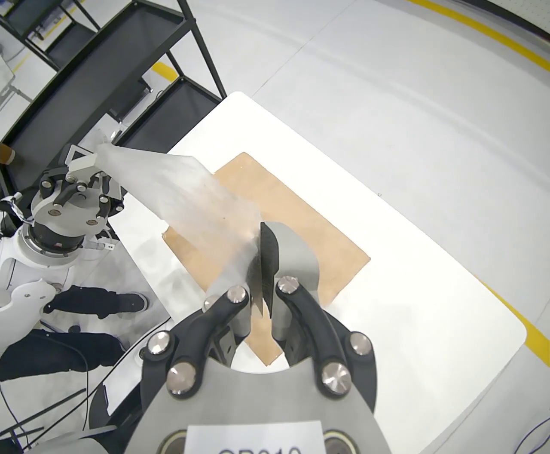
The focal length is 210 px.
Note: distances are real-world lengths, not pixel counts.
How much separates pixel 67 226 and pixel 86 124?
53.3 centimetres

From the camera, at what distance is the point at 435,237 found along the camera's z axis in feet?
3.305

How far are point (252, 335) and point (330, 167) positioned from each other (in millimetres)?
431

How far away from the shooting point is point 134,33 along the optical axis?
63.1cm

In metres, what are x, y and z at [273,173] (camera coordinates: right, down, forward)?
(0.013, -0.148, 0.569)

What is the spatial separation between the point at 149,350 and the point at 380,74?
1.771 metres

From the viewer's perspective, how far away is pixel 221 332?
2.96 inches

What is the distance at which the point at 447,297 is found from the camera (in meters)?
0.422

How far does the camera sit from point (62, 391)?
112.2 cm

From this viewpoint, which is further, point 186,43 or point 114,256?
point 186,43

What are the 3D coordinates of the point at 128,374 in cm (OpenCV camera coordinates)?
(-51.6, 53.8, 74.7)

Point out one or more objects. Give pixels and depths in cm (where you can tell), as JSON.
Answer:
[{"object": "tape", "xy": [180, 189]}, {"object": "box", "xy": [300, 223], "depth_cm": 35.1}]

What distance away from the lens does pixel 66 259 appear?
0.903ft

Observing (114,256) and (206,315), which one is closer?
(206,315)

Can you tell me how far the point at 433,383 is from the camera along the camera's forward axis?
1.295 ft

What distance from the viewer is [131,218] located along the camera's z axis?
628 mm

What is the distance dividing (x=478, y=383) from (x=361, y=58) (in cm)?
177.3

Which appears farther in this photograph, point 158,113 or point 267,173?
point 158,113
